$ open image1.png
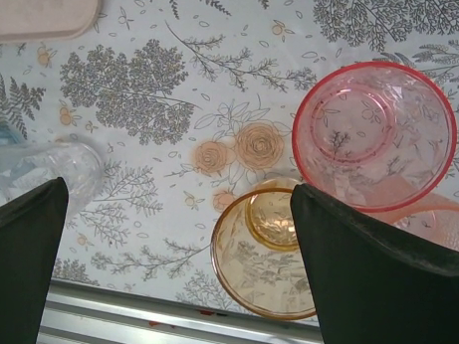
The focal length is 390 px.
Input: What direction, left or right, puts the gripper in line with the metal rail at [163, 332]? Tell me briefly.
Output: Left for the metal rail at [163, 332].
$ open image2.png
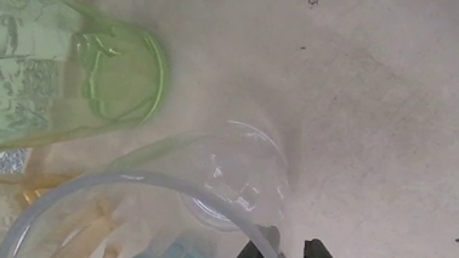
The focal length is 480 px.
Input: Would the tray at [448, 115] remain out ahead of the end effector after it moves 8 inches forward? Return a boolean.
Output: false
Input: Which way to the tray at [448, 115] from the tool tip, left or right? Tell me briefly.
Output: I'd say right.
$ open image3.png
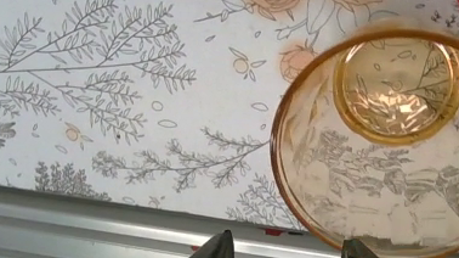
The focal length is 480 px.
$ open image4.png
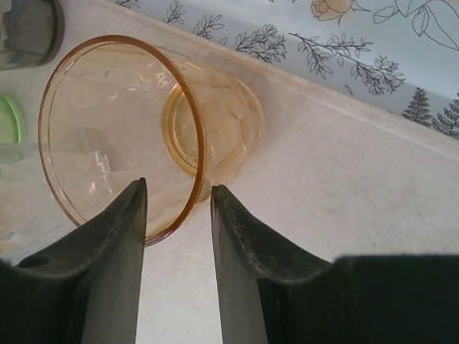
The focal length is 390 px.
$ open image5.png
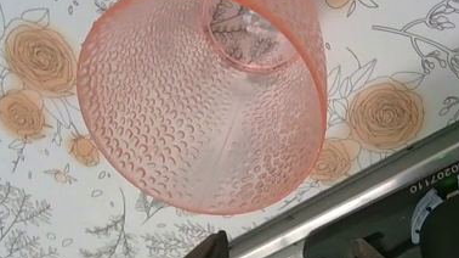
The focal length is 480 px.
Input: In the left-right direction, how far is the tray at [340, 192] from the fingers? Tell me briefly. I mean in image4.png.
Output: 3.3 inches right, roughly.
